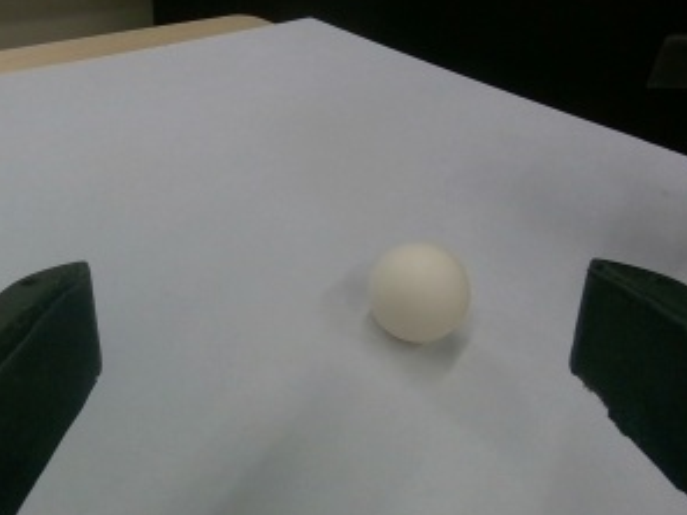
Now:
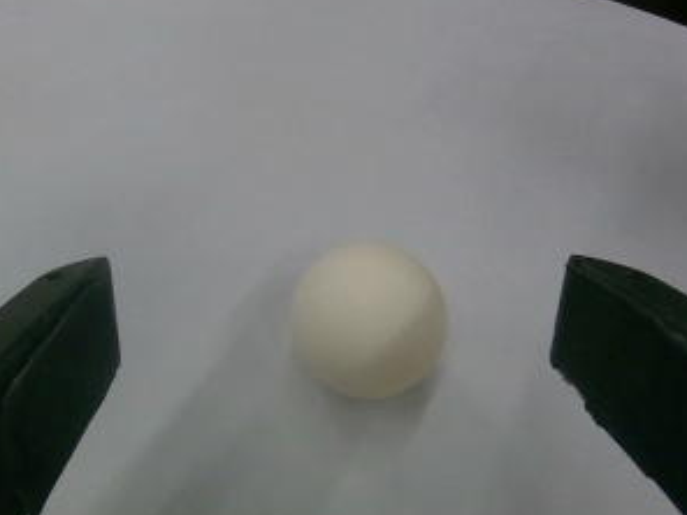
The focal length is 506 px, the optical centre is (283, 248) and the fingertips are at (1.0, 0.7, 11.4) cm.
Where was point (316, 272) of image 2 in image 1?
[386, 258]
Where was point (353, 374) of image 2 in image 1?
[409, 320]
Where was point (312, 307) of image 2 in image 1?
[385, 276]
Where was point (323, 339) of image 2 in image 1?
[391, 296]
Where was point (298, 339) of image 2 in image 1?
[373, 299]
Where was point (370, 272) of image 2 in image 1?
[422, 258]
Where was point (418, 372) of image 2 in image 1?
[450, 326]
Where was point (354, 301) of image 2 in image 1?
[412, 272]
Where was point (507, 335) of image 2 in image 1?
[516, 330]
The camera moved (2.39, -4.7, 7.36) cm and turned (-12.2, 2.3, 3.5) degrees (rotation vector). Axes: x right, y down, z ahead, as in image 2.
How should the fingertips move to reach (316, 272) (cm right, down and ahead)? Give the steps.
Match in image 1: (386, 258)
Lens distortion: small
With the camera's turn undone = (386, 258) rotated by (12.2, -2.3, -3.5) degrees = (364, 144)
Shift in y = 144 − 272 = -128 px
Pixels from centre = 144 − 248 = -104 px
Depth = (focal length × move down − pixels from centre × move ahead) / shift = (506 × (-4.7) − (-104) × 7.36) / (-128) = (-2378.2 − (-765.44)) / (-128) = -1612.76 / (-128) = 12.6 cm
Right of the camera = (x − centre x) × depth / focal length = (316 − 283) × 12.6 / 506 = 0.8 cm
Down from the camera = (y − centre y) × depth / focal length = (272 − 248) × 12.6 / 506 = 0.6 cm
From the fingertips = (right, down, depth) − fingertips = (0.8, 0.6, 12.6) − (1.0, 0.7, 11.4) = (-0.2, -0.1, 1.2) cm
If I closed now, would that point be between the fingertips? maybe
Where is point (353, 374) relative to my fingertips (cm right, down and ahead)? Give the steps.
Match in image 1: (409, 320)
Lens distortion: small
With the camera's turn undone = (409, 320) rotated by (12.2, -2.3, -3.5) degrees = (388, 205)
Shift in y = 205 − 374 = -169 px
Pixels from centre = 205 − 248 = -43 px
Depth = (focal length × move down − pixels from centre × move ahead) / shift = (506 × (-4.7) − (-43) × 7.36) / (-169) = (-2378.2 − (-316.48)) / (-169) = -2061.72 / (-169) = 12.2 cm
Right of the camera = (x − centre x) × depth / focal length = (353 − 283) × 12.2 / 506 = 1.7 cm
Down from the camera = (y − centre y) × depth / focal length = (374 − 248) × 12.2 / 506 = 3.0 cm
From the fingertips = (right, down, depth) − fingertips = (1.7, 3.0, 12.2) − (1.0, 0.7, 11.4) = (0.7, 2.3, 0.8) cm
If I closed now, would that point be between the fingertips? no
